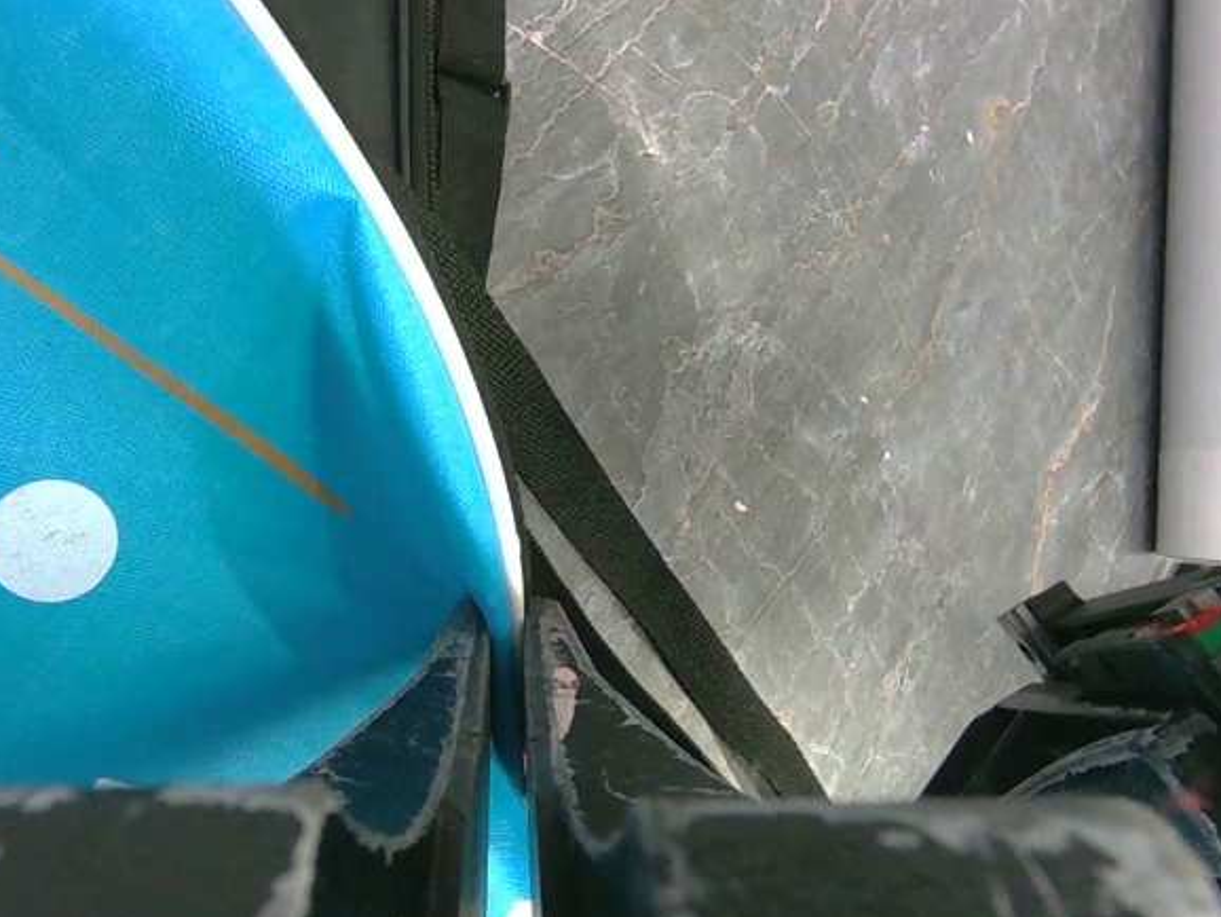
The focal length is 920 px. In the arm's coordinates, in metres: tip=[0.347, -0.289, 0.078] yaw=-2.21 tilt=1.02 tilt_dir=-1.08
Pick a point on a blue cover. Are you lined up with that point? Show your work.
Blue cover: at (62, 506)
Going straight down, the gripper lands at: (344, 592)
Gap right in the image: about -0.059 m
Gap up in the image: about 0.020 m
Image right, in the arm's axes = (cos(yaw), sin(yaw)) = (cos(-2.21), sin(-2.21)) = (-0.597, -0.803)
Image up, in the arm's axes = (-sin(yaw), cos(yaw)) = (0.803, -0.597)
Move = gap right * image right + gap up * image up = -0.059 * (-0.597, -0.803) + 0.020 * (0.803, -0.597) = (0.051, 0.035) m
Target = tip + move = (0.347, -0.289) + (0.051, 0.035) = (0.398, -0.254) m
Length of the move = sqrt(0.051^2 + 0.035^2) = 0.062 m
Lined up (within 0.02 m)? 0.062 >= 0.02, so no
